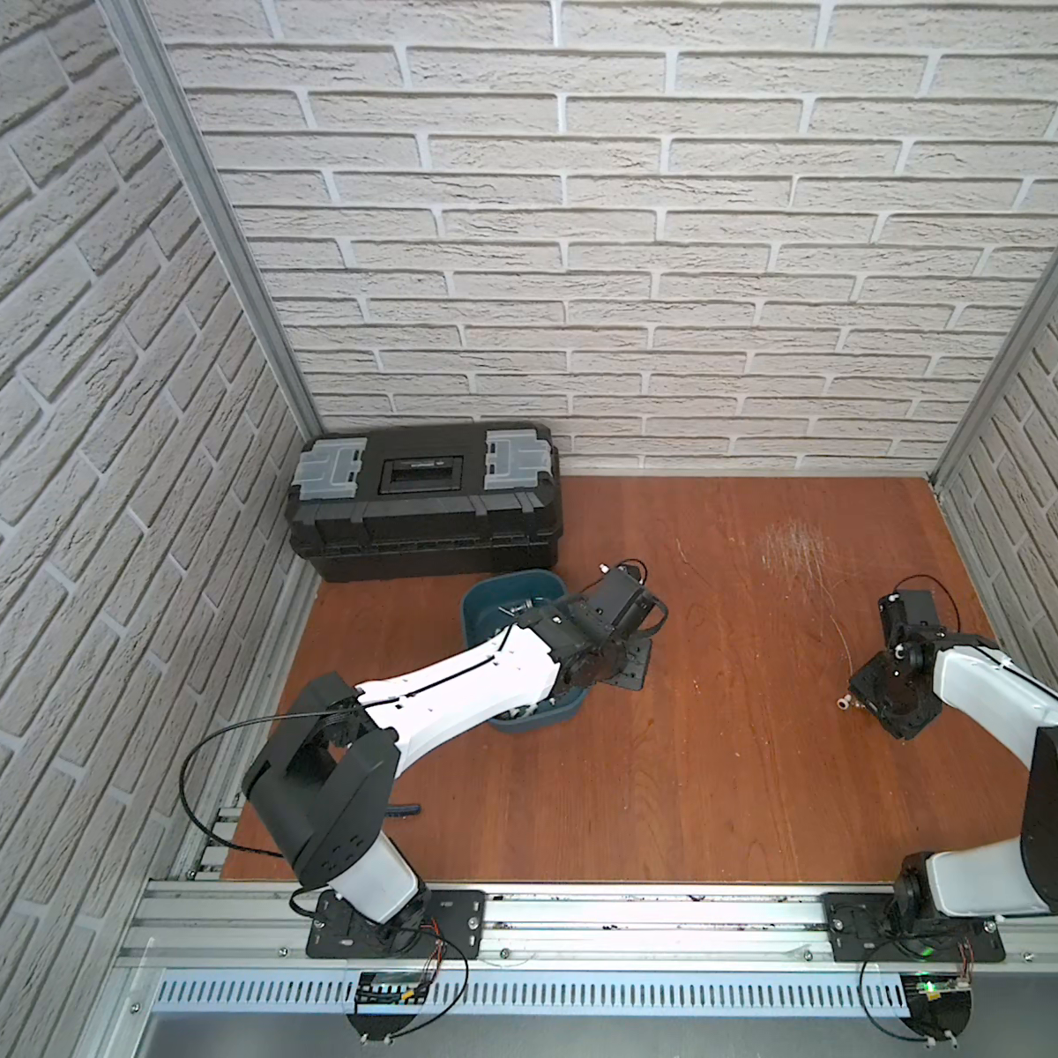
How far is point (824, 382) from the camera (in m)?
1.118
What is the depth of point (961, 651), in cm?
64.3
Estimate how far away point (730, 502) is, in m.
1.198
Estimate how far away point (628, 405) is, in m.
1.151
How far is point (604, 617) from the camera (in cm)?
66.3
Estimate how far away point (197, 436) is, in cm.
85.6
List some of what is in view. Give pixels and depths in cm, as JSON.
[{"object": "black plastic toolbox", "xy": [414, 500], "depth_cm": 94.8}, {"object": "aluminium frame rail", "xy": [534, 927], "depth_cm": 76.9}]
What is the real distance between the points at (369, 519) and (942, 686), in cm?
77.3
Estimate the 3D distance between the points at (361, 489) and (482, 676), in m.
0.539
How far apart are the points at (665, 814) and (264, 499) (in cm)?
78.4
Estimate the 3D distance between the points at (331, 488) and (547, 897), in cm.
64.3
